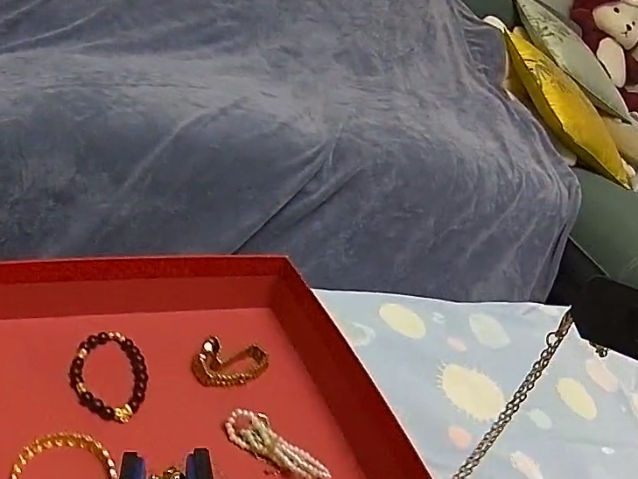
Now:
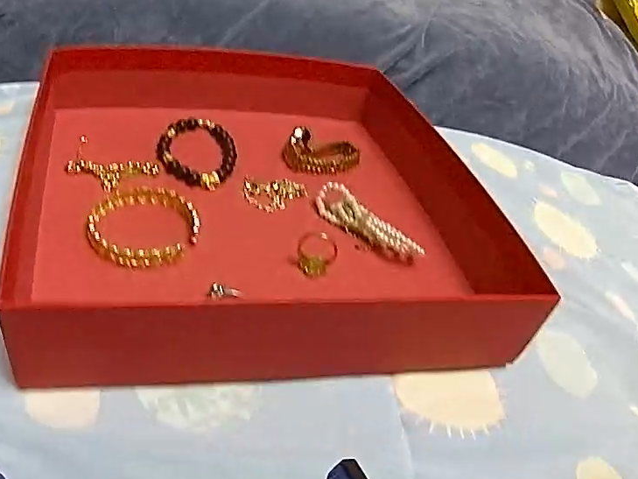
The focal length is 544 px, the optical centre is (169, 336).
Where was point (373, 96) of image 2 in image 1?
[281, 283]
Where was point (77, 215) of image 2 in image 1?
[0, 466]
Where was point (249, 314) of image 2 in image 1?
out of view
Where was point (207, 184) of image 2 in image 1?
[121, 417]
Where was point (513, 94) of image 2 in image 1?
[420, 201]
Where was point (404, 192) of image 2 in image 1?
[312, 392]
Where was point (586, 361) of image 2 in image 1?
out of view
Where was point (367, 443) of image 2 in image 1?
out of view
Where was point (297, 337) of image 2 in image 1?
out of view
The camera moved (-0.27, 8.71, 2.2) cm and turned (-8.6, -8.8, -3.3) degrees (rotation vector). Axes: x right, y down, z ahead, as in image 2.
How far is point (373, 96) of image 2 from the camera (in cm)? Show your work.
Same point in image 1: (281, 283)
Lens distortion: too large to triangulate
Estimated depth ≈ 35.8 cm
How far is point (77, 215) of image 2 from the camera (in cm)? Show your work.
Same point in image 1: (0, 466)
Lens distortion: too large to triangulate
Estimated depth ≈ 28.2 cm
